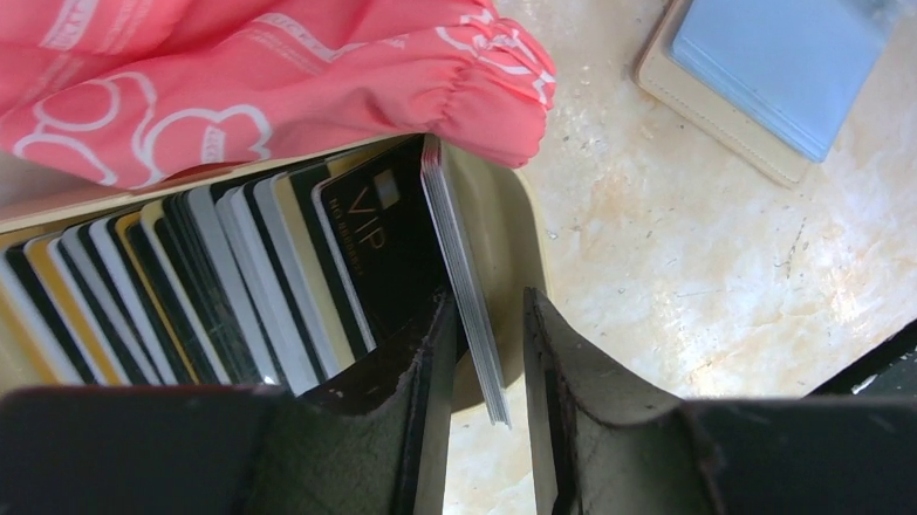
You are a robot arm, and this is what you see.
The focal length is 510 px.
If the fingertips moved straight toward the dish located at (512, 234) and could travel 8 centimetres, would they fall short of it?
Answer: no
Is the end card located at (454, 234) within 5.4 centimetres of the gripper's fingertips, taking the shortest straight path?
Answer: yes
